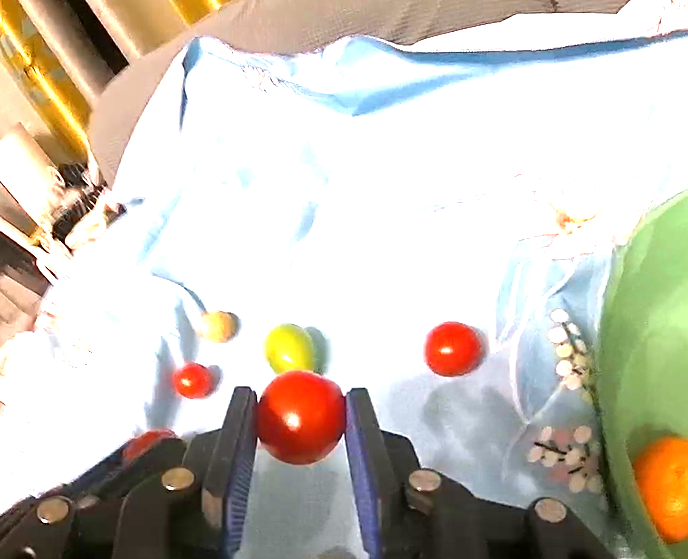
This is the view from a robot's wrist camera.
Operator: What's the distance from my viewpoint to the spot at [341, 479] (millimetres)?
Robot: 209 mm
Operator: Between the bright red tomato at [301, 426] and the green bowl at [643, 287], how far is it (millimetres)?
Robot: 163 mm
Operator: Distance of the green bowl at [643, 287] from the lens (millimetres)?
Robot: 158 mm
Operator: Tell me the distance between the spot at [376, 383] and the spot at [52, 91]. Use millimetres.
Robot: 1219 mm
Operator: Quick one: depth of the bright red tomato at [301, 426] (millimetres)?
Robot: 115 mm
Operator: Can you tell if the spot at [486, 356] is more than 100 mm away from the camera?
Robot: Yep
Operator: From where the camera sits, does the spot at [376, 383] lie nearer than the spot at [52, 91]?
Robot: Yep
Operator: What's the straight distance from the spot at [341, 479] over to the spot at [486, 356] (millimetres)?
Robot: 105 mm
